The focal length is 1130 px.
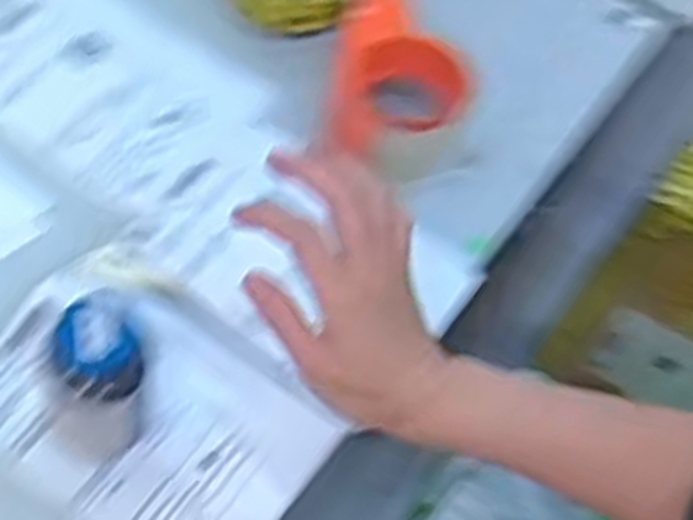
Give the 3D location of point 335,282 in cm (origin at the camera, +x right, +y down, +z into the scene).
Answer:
(-0.6, 1.1, 55.0)

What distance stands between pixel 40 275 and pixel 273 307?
228 mm

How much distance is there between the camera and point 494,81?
1.016 meters

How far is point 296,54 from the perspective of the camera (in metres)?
0.851

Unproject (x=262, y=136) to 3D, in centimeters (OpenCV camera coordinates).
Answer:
(-6.1, -8.6, 80.0)

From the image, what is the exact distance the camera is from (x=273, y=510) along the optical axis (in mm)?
676

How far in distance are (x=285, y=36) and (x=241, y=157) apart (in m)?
0.131

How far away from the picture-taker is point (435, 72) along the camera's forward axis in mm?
809

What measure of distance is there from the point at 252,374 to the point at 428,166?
0.683 ft

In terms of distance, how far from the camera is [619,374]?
1.416 meters

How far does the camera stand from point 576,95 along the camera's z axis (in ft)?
3.298

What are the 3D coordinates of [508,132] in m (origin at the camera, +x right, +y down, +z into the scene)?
(0.114, -0.091, 0.868)

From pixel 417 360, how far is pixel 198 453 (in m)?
0.195

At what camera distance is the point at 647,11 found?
954 millimetres

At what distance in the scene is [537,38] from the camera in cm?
98.0

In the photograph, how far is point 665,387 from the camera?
55.04 inches
